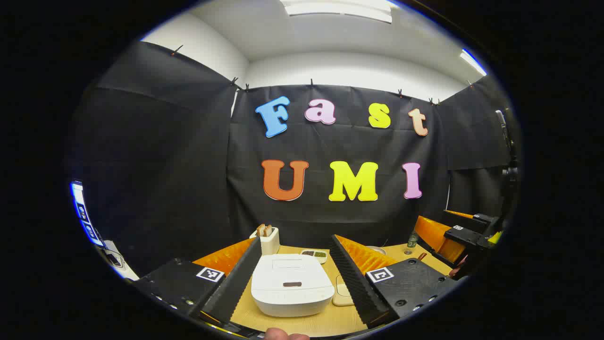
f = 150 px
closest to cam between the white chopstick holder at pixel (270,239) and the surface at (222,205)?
the white chopstick holder at pixel (270,239)

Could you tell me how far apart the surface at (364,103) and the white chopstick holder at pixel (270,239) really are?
approximately 1151 millimetres

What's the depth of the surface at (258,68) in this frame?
approximately 1237 millimetres

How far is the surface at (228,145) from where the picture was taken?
approximately 931 millimetres

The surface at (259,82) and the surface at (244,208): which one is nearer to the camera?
the surface at (244,208)

